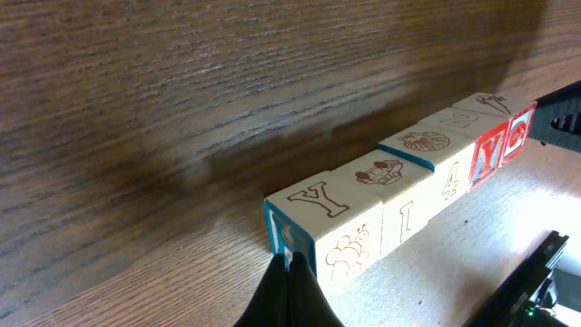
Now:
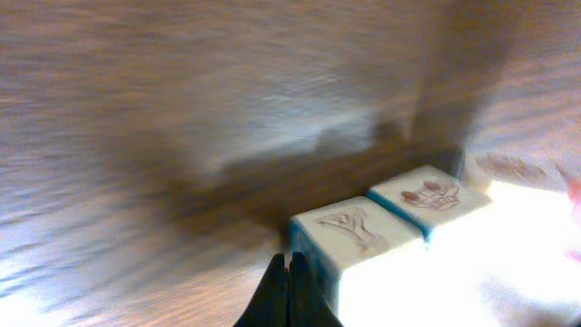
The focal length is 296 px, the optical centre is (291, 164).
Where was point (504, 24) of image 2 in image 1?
[395, 12]
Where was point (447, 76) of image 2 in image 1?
[343, 64]
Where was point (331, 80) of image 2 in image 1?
[214, 72]
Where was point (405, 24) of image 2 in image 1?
[289, 13]
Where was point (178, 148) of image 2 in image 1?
[32, 155]
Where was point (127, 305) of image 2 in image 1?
out of view
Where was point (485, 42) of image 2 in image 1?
[378, 29]
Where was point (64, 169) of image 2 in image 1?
out of view
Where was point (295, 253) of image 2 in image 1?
on the gripper
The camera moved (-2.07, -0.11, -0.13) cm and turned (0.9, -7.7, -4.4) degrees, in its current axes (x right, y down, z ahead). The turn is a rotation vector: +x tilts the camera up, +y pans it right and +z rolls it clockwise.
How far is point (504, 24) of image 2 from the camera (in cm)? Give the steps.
In image 1: (395, 12)
Lens distortion: small
With the camera's turn undone = (395, 12) rotated by (-0.9, 7.7, 4.4) degrees = (453, 19)
Disparity in x = 453 - 504 = -51 px
Pixels from centre = 453 - 291 = 162 px
Depth = (focal length * move right - pixels from centre * move ahead) / disparity = (296 * (-2.07) - 162 * (-0.13)) / (-51) = (-612.72 - (-21.06)) / (-51) = -591.66 / (-51) = 11.6 cm
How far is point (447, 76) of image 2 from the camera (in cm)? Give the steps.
In image 1: (343, 64)
Lens distortion: small
With the camera's turn undone = (343, 64) rotated by (-0.9, 7.7, 4.4) degrees = (393, 72)
Disparity in x = 393 - 447 = -54 px
Pixels from centre = 393 - 291 = 102 px
Depth = (focal length * move right - pixels from centre * move ahead) / disparity = (296 * (-2.07) - 102 * (-0.13)) / (-54) = (-612.72 - (-13.26)) / (-54) = -599.46 / (-54) = 11.1 cm
